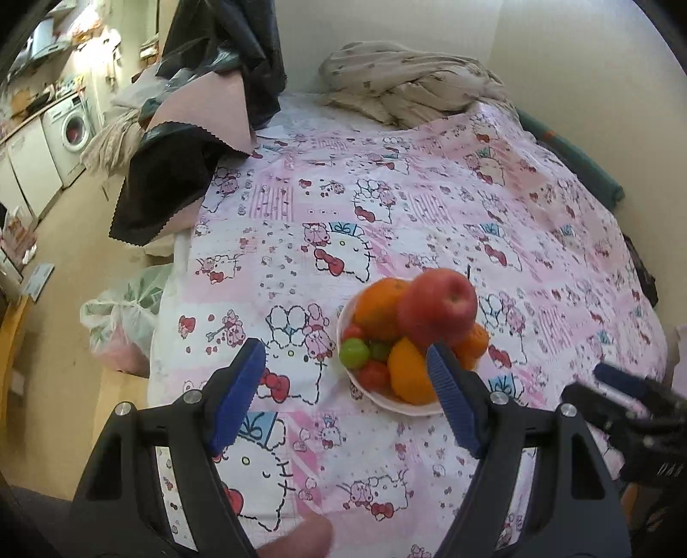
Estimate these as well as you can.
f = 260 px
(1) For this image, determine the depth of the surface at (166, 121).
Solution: 11.0 inches
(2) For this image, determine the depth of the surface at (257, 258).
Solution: 15.2 inches
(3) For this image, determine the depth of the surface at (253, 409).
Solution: 9.5 inches
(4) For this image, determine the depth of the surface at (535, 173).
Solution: 23.7 inches
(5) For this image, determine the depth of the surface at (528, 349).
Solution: 13.7 inches
